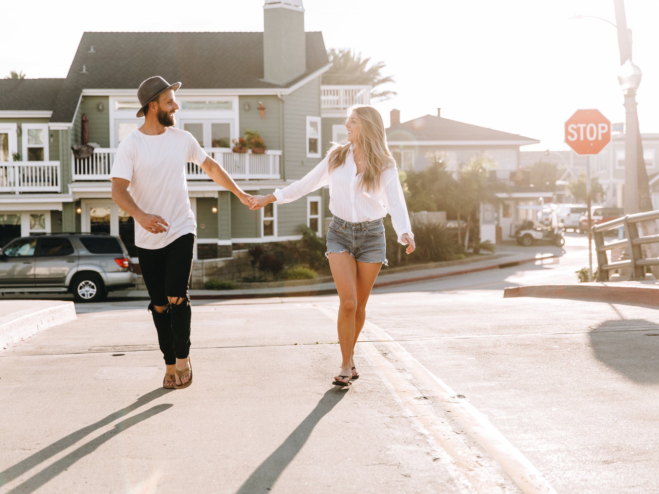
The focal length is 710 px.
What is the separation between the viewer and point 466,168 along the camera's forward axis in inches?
1439

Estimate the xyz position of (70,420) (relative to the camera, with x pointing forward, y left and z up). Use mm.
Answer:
(4092, 1493, -1004)

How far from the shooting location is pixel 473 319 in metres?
8.06

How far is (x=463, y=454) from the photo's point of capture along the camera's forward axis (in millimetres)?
3468

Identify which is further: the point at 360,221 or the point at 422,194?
the point at 422,194

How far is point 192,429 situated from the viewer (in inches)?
154

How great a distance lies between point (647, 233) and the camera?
1440cm

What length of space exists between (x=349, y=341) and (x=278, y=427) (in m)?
1.16

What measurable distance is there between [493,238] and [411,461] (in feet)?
135

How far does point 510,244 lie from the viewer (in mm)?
44577

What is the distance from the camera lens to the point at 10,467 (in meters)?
3.35

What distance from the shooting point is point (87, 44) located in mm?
30140

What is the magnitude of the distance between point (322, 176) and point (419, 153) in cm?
4366

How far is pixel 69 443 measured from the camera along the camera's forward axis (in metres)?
3.68

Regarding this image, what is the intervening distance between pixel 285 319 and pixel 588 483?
575 centimetres

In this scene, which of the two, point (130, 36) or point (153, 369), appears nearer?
point (153, 369)

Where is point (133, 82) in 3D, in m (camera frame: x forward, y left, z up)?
(27.82, 7.70, 6.46)

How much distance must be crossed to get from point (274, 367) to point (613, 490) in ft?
9.77

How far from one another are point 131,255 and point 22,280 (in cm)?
881

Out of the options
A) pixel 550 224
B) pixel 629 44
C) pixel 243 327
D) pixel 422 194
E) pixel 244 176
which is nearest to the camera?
pixel 243 327

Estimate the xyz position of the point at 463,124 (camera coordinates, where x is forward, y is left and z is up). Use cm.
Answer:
(5064, -956, 875)

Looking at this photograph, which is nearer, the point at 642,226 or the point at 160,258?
the point at 160,258

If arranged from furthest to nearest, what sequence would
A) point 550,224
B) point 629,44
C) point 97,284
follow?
point 550,224 > point 97,284 > point 629,44
